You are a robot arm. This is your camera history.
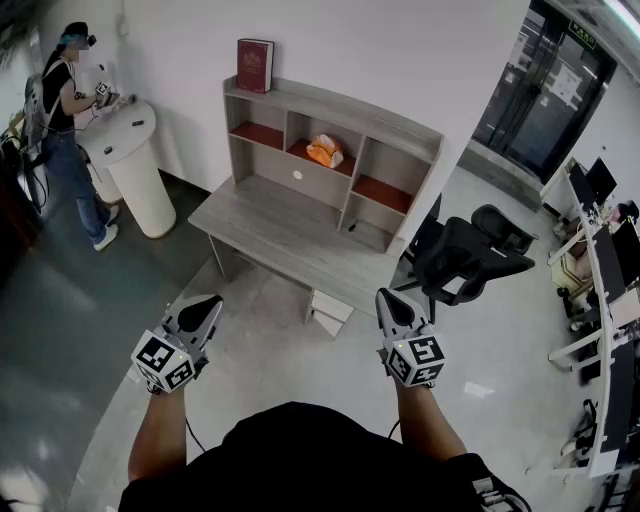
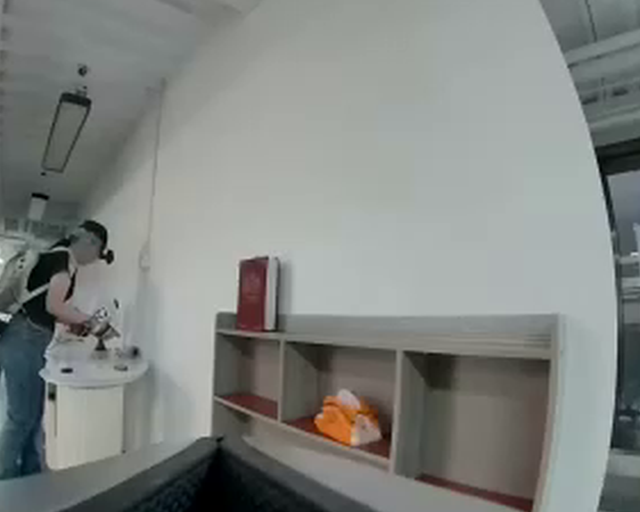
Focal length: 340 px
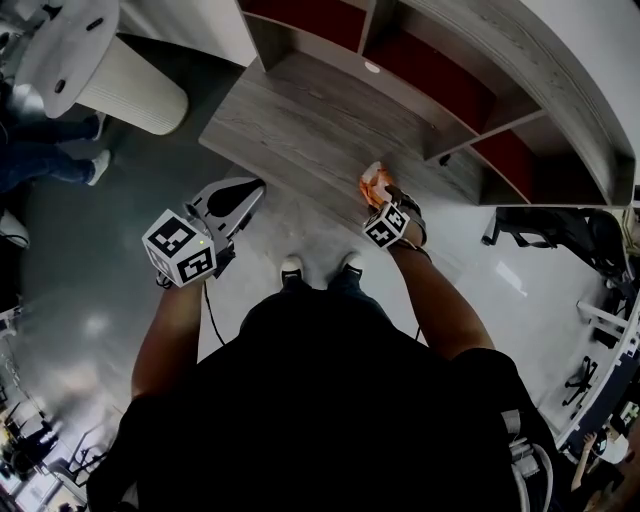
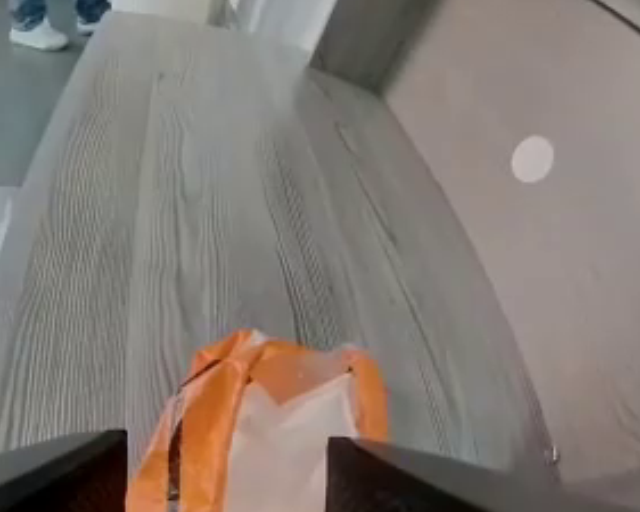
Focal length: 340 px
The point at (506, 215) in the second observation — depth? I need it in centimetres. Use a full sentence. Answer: Judging by eye, the point at (506, 215) in the second observation is 65.9 cm from the camera.
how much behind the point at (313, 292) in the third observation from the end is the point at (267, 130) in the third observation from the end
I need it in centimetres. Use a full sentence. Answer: Behind the point at (313, 292) in the third observation from the end, at a greater camera distance, sits the point at (267, 130) in the third observation from the end, by 24.5 cm.
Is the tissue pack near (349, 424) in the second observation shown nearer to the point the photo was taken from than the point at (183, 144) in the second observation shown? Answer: Yep.
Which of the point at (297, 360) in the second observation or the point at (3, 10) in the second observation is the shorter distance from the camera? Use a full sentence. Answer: Of the two, the point at (297, 360) in the second observation and the point at (3, 10) in the second observation, the one nearest the camera is the point at (297, 360) in the second observation.
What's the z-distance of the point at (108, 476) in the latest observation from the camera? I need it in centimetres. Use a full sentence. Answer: The distance between the lens and the point at (108, 476) in the latest observation is 6.4 cm.
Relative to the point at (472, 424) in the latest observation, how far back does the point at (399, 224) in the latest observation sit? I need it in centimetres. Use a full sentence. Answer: Taking the point at (472, 424) in the latest observation as the reference, the point at (399, 224) in the latest observation is farther away by 10.4 cm.
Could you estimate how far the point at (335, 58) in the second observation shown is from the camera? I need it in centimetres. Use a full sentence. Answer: The z-distance from the camera to the point at (335, 58) in the second observation shown is 101.5 cm.
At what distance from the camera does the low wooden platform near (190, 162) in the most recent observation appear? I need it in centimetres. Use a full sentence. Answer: Looking through the camera, the low wooden platform near (190, 162) in the most recent observation is about 27.6 cm away.
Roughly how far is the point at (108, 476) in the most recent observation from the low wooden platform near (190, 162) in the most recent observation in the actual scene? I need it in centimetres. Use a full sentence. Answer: distance from the point at (108, 476) in the most recent observation to the low wooden platform near (190, 162) in the most recent observation is roughly 26.1 cm
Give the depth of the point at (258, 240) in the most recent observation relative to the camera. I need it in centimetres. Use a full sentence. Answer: From where the picture was taken, the point at (258, 240) in the most recent observation is about 26.1 cm away.
